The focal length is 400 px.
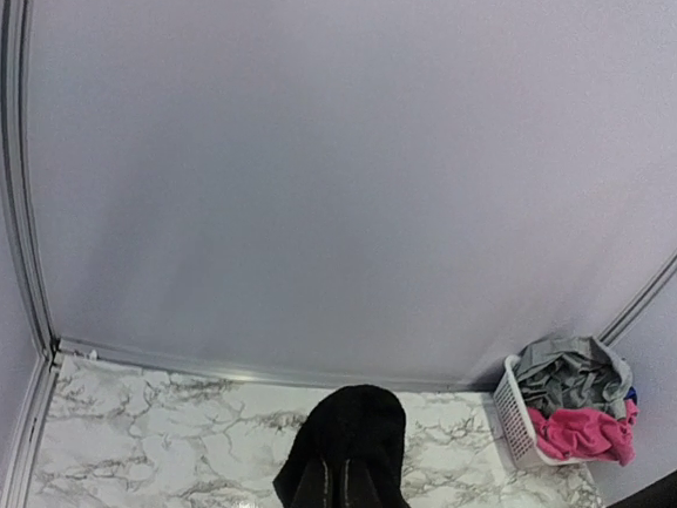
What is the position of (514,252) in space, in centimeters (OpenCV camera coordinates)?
(27.8, -0.3, 58.5)

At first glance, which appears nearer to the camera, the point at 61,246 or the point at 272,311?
the point at 61,246

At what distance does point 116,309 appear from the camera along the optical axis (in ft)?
1.757

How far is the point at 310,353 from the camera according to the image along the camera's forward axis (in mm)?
665

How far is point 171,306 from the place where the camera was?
1.797ft

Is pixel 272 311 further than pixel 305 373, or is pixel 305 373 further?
pixel 305 373

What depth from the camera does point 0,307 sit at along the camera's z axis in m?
0.388

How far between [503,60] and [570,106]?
4.96 inches

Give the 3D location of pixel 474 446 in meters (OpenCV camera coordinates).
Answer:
(0.272, 0.381, 0.693)

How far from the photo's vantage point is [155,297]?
0.533 metres

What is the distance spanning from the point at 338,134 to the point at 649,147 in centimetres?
50.5

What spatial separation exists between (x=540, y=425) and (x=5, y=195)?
938mm

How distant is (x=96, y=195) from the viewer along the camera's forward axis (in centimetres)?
41.7

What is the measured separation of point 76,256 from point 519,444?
846 millimetres

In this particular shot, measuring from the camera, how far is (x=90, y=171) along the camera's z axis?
1.300 ft

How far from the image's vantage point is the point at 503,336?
735 mm

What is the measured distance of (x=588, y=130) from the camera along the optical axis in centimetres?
45.8

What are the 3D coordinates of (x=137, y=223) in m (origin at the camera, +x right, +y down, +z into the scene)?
(-0.251, -0.039, 0.452)

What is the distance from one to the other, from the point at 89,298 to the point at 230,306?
0.732 ft

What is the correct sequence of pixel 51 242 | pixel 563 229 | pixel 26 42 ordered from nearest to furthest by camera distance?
pixel 26 42 < pixel 51 242 < pixel 563 229

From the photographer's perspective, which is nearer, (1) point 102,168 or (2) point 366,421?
(2) point 366,421

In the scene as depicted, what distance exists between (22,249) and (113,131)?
22.7 centimetres

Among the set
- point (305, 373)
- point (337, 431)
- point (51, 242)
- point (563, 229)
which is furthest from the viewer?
point (305, 373)
